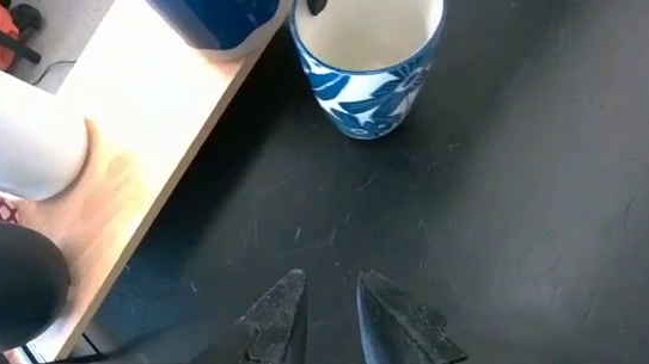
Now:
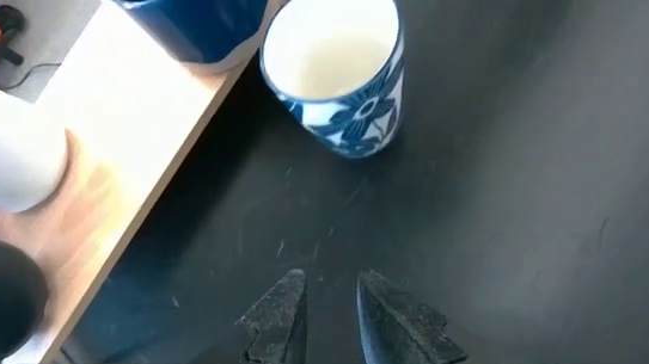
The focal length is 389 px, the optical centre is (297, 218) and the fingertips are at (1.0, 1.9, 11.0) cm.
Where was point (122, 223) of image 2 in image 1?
[140, 212]
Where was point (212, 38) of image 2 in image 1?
[229, 24]
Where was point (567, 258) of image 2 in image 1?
[586, 245]
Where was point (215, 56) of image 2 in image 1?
[231, 43]
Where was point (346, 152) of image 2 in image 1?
[364, 132]
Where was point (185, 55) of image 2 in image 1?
[202, 42]
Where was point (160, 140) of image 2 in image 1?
[177, 127]
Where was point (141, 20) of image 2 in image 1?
[159, 7]
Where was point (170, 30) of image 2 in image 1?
[188, 16]
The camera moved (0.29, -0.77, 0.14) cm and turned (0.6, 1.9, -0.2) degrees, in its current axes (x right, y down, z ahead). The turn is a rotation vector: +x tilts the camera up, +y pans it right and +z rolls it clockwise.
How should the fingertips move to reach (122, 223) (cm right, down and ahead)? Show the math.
Match in image 1: (140, 212)
Lens distortion: small, but the shift is too small to rely on once the turn is undone
Depth by eye ~ 32.5 cm
Right of the camera = (x - centre x) * depth / focal length = (122 - 297) * 32.5 / 389 = -14.6 cm
Down from the camera = (y - centre y) * depth / focal length = (223 - 218) * 32.5 / 389 = 0.4 cm
From the fingertips = (right, down, depth) - fingertips = (-14.6, 0.4, 32.5) - (1.0, 1.9, 11.0) = (-15.6, -1.5, 21.5) cm
Would closing now pinch that exact spot? no
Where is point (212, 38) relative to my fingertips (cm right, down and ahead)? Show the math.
Match in image 1: (229, 24)
Lens distortion: small
With the camera's turn undone = (229, 24) rotated by (-0.6, -1.9, 0.2) degrees = (217, 28)
Parallax in y = 28 - 38 = -10 px
Pixels from centre = 28 - 218 = -190 px
Depth = (focal length * move down - pixels from centre * move ahead) / parallax = (389 * (-0.77) - (-190) * 0.14) / (-10) = (-299.53 - (-26.6)) / (-10) = -272.93 / (-10) = 27.3 cm
Right of the camera = (x - centre x) * depth / focal length = (212 - 297) * 27.3 / 389 = -6.0 cm
Down from the camera = (y - centre y) * depth / focal length = (38 - 218) * 27.3 / 389 = -12.6 cm
From the fingertips = (right, down, depth) - fingertips = (-6.0, -12.6, 27.3) - (1.0, 1.9, 11.0) = (-7.0, -14.5, 16.3) cm
Would closing now pinch that exact spot? no
